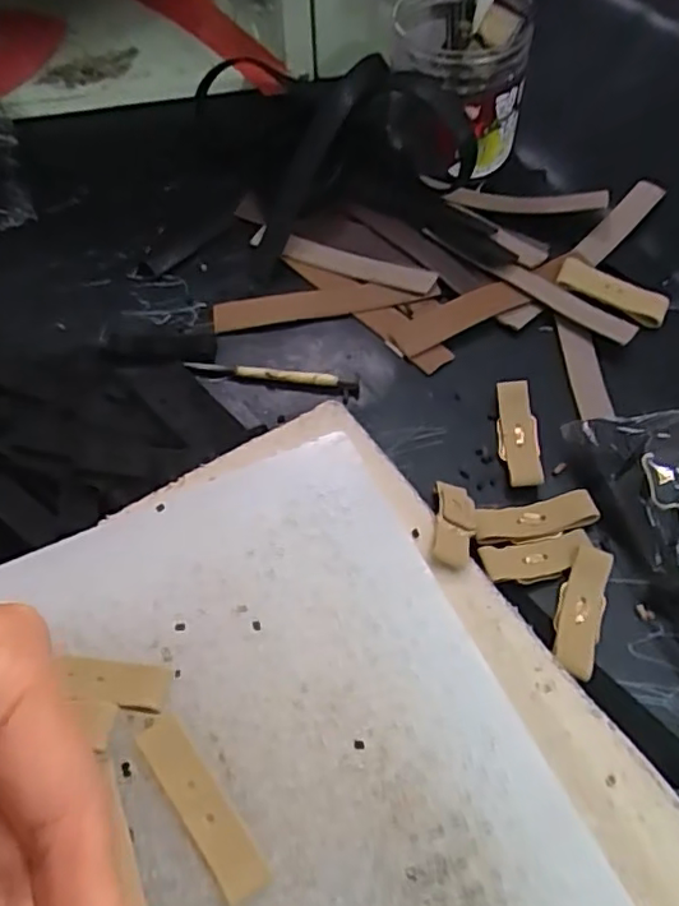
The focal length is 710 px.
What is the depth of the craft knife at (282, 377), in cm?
38.1
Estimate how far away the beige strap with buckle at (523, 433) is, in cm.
35.5
